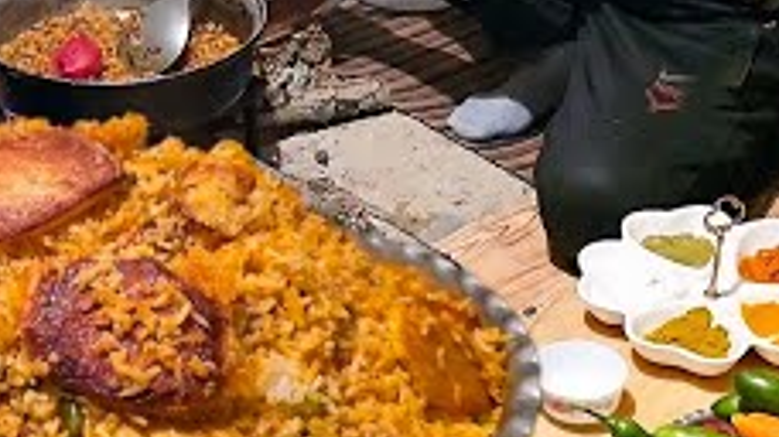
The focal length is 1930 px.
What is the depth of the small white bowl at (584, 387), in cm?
237.9
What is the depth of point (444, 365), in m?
2.431
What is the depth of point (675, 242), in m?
2.633
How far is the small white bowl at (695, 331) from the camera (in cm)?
244.3
